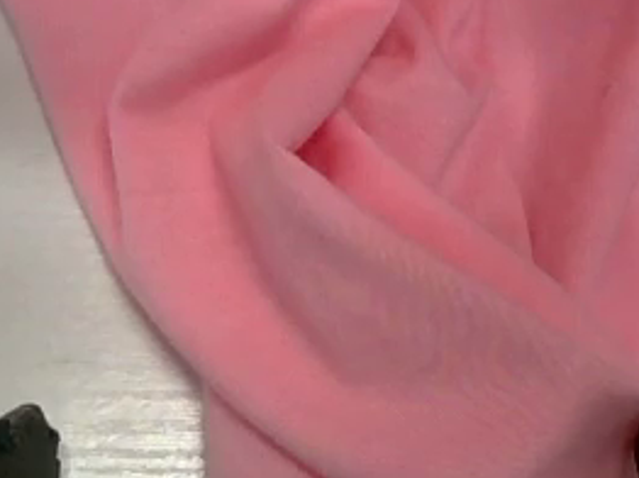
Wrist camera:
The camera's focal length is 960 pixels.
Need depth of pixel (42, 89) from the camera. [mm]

Somewhere near 172 millimetres.

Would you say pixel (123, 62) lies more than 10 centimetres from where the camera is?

Yes.

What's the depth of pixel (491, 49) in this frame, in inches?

Estimated at 7.0 inches.

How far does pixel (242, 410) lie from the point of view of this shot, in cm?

Roughly 15.0 centimetres from the viewpoint.

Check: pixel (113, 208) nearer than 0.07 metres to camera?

No.

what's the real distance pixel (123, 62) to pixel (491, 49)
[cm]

About 6.6 centimetres.

